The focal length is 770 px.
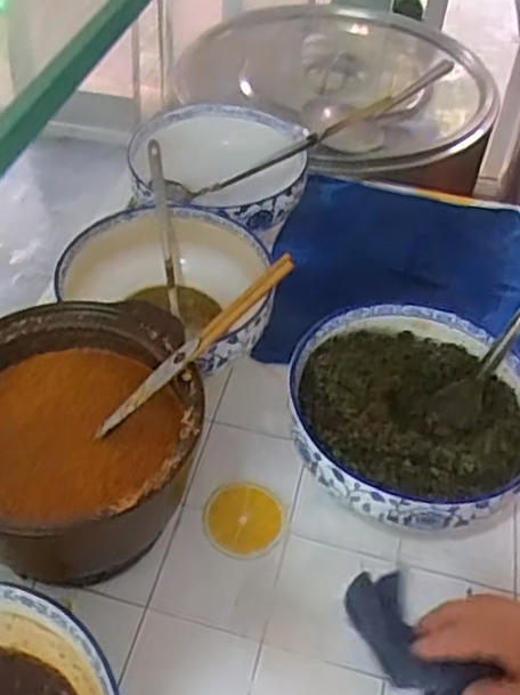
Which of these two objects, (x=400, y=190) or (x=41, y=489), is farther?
(x=400, y=190)

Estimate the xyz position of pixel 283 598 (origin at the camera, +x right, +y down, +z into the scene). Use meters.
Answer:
(0.018, 0.208, 0.672)

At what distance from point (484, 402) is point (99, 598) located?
39.2 cm

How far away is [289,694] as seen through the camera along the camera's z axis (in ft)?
2.068

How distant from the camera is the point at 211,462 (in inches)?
29.53

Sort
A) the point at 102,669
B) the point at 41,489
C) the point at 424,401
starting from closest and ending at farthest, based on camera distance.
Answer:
the point at 102,669 → the point at 41,489 → the point at 424,401

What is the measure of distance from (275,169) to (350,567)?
19.84 inches

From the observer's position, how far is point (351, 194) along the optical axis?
1050mm

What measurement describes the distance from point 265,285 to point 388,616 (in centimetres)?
27.1

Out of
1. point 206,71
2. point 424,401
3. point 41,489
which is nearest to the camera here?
point 41,489

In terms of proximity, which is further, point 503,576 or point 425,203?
point 425,203

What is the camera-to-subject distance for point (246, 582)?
2.239 ft

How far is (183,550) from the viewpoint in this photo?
697 mm

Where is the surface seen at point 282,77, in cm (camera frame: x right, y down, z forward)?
(3.7, -44.6, 123.6)

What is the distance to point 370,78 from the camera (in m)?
1.201

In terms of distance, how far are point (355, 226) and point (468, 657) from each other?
59.1 cm

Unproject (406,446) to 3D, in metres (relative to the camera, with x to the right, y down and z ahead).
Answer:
(0.124, 0.083, 0.675)

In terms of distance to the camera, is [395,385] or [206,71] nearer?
[395,385]

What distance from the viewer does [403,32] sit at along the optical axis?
1369 mm

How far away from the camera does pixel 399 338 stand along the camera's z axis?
80.0 centimetres

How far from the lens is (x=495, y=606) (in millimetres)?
575

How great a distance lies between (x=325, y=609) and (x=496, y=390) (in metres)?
0.257

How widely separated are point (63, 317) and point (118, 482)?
157 mm
